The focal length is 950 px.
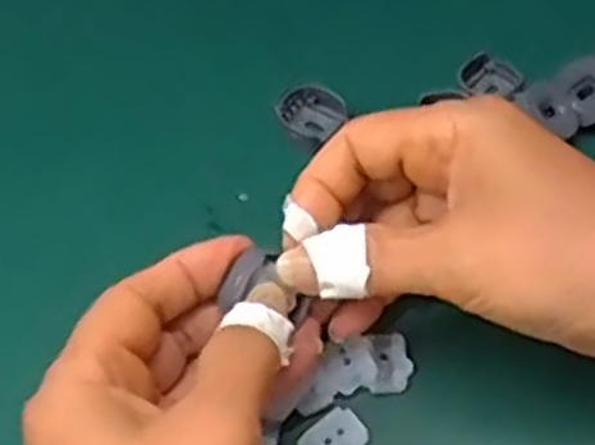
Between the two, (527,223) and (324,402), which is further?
(324,402)

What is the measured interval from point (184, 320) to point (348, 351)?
6.0 cm

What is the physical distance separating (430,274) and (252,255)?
0.192 feet

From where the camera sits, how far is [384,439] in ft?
1.031

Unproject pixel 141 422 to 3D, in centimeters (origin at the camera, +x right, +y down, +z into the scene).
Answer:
(-4.1, 5.2, 25.2)

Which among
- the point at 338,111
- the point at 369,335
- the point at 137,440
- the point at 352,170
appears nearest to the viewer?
the point at 137,440

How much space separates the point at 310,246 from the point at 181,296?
0.042m

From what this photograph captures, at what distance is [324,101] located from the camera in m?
0.399

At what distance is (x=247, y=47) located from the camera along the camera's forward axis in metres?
0.773

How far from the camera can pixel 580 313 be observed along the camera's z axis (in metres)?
0.263

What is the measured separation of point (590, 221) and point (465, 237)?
0.035 m

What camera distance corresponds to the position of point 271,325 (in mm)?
281

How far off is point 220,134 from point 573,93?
451 mm

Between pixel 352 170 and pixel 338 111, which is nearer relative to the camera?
pixel 352 170

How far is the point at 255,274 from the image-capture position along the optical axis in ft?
0.978

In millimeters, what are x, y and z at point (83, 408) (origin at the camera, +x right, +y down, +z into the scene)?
(-55, 48, 250)

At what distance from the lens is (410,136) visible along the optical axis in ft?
0.947

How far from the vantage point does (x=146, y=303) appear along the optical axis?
0.944ft

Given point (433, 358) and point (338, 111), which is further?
point (338, 111)

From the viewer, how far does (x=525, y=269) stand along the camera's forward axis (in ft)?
0.862

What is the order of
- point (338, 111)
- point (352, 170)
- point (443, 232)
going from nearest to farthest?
point (443, 232)
point (352, 170)
point (338, 111)

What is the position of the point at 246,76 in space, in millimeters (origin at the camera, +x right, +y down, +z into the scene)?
(-41, -119, 787)

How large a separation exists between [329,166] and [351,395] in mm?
81
